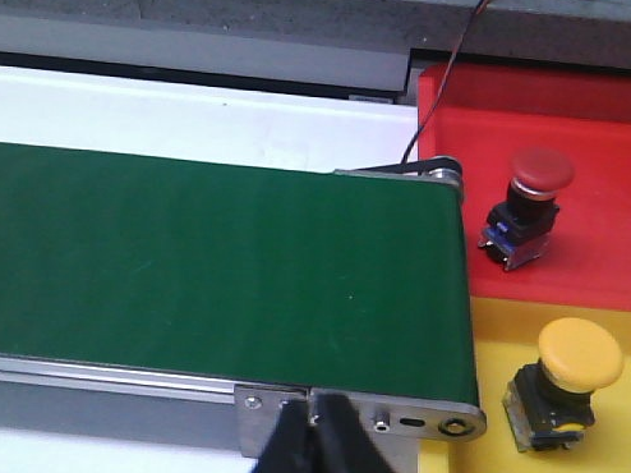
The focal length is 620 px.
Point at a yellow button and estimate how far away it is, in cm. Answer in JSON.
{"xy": [583, 357], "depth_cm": 28.6}
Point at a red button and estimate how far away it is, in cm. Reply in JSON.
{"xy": [542, 169], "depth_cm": 36.9}
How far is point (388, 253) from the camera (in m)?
0.334
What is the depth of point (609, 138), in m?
0.516
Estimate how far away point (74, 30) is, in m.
0.532
